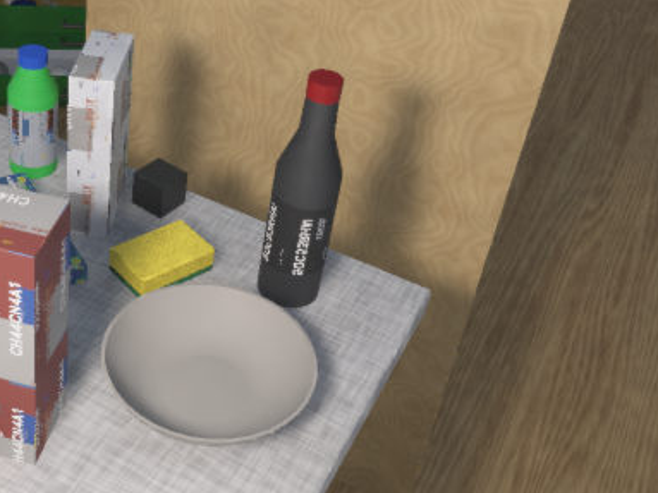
sensor-to-sponge at (160, 258) distance:
90 cm
sensor-to-bottle at (33, 115) distance:
96 cm
sensor-to-box at (6, 316) distance:
64 cm
